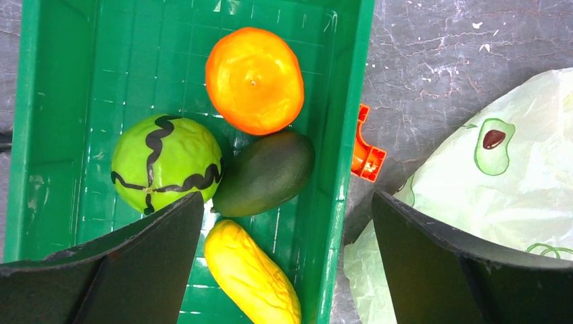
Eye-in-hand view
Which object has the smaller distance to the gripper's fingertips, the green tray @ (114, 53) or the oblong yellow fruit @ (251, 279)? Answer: The oblong yellow fruit
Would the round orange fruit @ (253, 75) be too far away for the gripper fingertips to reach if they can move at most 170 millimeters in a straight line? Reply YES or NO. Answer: NO
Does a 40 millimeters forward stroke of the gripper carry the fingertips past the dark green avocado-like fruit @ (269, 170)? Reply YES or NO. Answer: NO
